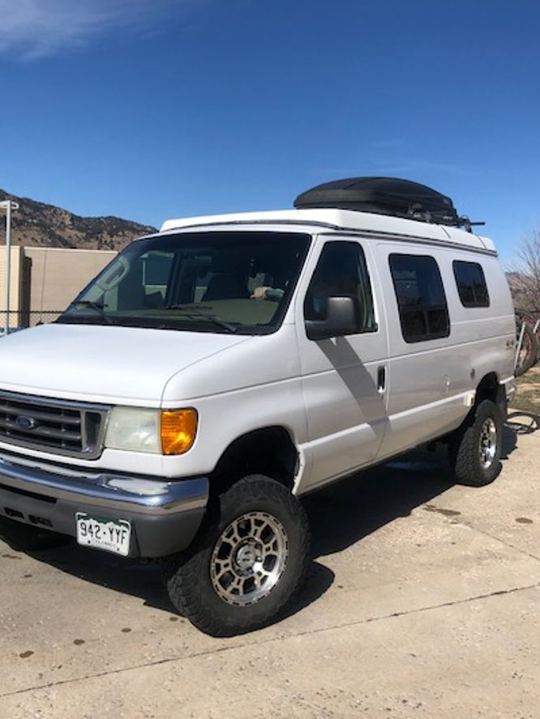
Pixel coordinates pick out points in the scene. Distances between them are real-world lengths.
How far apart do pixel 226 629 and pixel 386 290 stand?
2459 millimetres

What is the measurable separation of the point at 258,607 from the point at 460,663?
1032 millimetres

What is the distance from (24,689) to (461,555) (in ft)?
9.84

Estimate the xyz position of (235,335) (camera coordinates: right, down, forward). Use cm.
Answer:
(-18, -13, 390)

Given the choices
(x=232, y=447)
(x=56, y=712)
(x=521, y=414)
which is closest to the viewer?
(x=56, y=712)

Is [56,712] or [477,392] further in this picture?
[477,392]

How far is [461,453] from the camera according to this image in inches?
262

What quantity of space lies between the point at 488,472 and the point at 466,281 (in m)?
1.78

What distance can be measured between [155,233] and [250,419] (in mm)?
2185

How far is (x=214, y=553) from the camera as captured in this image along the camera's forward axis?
3.71 metres

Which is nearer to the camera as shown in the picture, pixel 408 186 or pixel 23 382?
pixel 23 382

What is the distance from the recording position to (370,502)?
20.9ft

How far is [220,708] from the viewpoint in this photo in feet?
10.6

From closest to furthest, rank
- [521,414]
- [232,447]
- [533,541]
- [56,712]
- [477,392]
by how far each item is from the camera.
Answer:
[56,712], [232,447], [533,541], [477,392], [521,414]

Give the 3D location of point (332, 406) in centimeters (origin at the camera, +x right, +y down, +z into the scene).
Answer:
(37, 27, 437)

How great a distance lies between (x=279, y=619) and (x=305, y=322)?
162 centimetres

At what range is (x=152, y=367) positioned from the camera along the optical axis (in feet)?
11.4

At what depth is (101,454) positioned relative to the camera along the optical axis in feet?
11.4

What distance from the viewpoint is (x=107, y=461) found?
3479 millimetres

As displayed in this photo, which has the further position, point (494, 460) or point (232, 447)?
point (494, 460)

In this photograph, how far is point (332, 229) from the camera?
182 inches

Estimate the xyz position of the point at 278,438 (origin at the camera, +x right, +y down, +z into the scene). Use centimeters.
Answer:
(5, 43, 411)

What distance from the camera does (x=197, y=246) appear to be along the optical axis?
16.0ft
